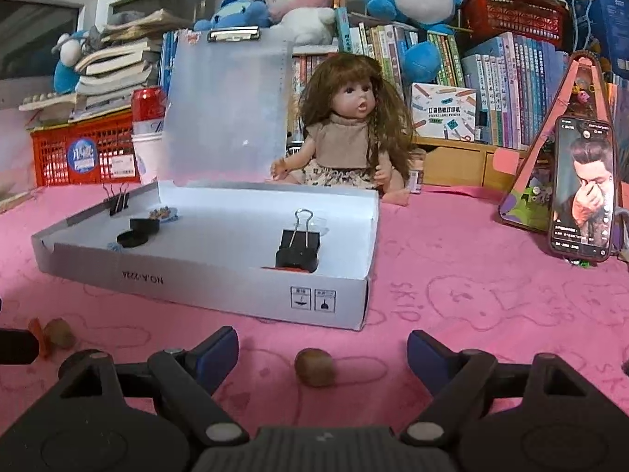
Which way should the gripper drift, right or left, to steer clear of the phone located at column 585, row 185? left
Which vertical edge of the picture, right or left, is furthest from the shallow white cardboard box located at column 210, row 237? right
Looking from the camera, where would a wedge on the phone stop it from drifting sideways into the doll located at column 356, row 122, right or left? left
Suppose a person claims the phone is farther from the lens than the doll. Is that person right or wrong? wrong
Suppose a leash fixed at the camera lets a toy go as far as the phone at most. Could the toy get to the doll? no
